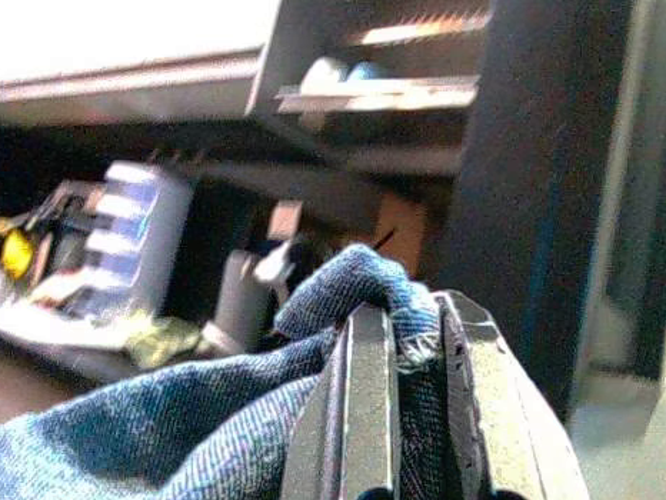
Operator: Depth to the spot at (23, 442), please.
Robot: 12.9 centimetres
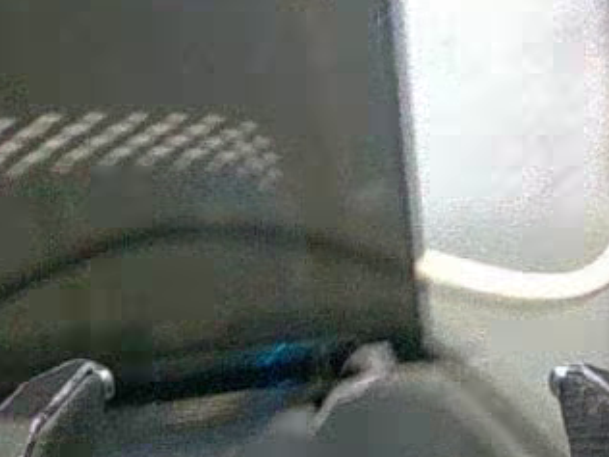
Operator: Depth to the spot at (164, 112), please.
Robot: 38.4 centimetres
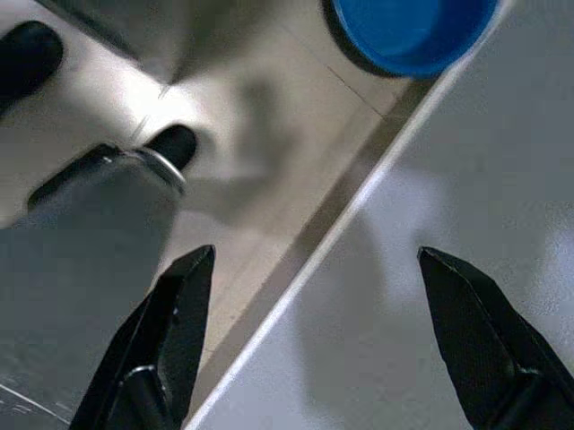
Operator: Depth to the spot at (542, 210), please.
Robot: 33.7 centimetres
